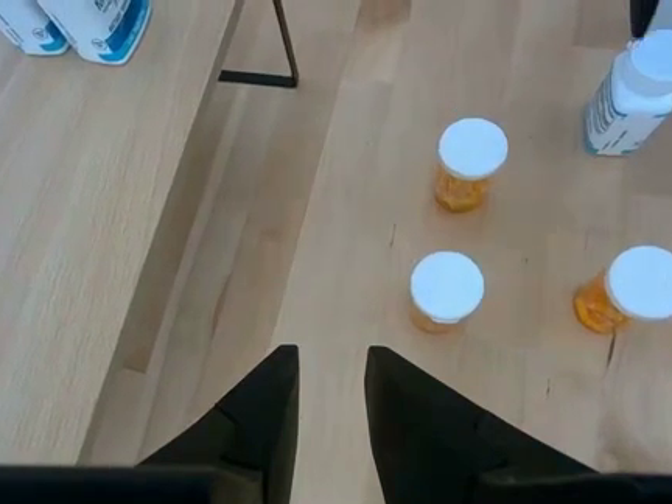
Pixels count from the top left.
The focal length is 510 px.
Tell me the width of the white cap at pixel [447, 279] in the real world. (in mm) About 44 millimetres.
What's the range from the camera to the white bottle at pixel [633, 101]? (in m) About 0.337 metres.
